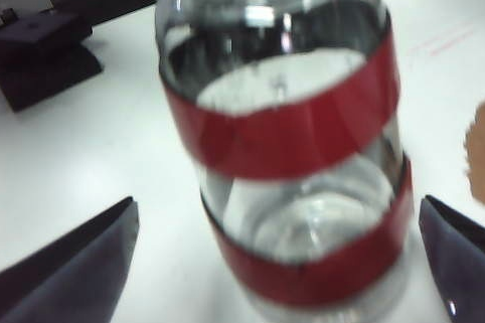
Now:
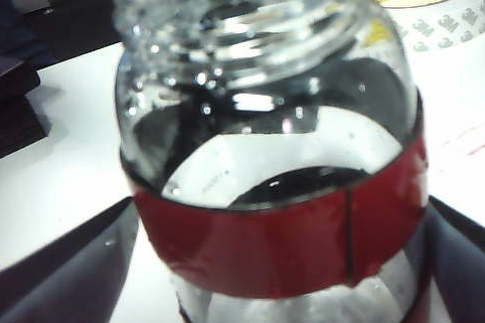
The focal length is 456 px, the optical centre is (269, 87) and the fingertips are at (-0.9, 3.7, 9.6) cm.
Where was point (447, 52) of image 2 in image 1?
out of view
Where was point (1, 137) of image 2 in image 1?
[68, 72]
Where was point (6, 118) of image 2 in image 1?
[70, 58]
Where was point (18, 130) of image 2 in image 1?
[81, 67]
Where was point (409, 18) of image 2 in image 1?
out of view
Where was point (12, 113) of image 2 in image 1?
[74, 54]
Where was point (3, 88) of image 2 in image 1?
[67, 34]
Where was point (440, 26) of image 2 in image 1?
out of view
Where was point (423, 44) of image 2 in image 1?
out of view
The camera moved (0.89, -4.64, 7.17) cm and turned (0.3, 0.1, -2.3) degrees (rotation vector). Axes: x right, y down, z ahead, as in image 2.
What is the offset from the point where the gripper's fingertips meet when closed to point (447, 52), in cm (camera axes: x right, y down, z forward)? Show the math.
In image 1: out of view, so can't triangulate
Depth ≈ 29.1 cm
Right of the camera = (x − centre x) × depth ÷ focal length = (447 − 269) × 29.1 ÷ 456 = 11.4 cm
Down from the camera = (y − centre y) × depth ÷ focal length = (52 − 87) × 29.1 ÷ 456 = -2.2 cm
From the fingertips = (right, down, depth) − fingertips = (11.4, -2.2, 29.1) − (-0.9, 3.7, 9.6) = (12.3, -5.9, 19.5) cm
Between the fingers? no
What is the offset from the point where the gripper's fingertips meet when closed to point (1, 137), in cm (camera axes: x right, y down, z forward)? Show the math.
In image 1: (68, 72)
Lens distortion: small
Without the rotation = (68, 72) rotated by (-0.3, -0.1, 2.3) degrees = (68, 66)
Parallax in y = 66 − 137 = -71 px
Pixels from centre = 66 − 87 = -21 px
Depth = (focal length × move down − pixels from centre × move ahead) ÷ parallax = (456 × (-4.64) − (-21) × 7.17) ÷ (-71) = (-2115.84 − (-150.57)) ÷ (-71) = -1965.27 ÷ (-71) = 27.7 cm
Right of the camera ≈ -16.1 cm
Down from the camera ≈ 3.0 cm
From the fingertips = (right, down, depth) − fingertips = (-16.1, 3.0, 27.7) − (-0.9, 3.7, 9.6) = (-15.2, -0.7, 18.1) cm
Between the fingers? no
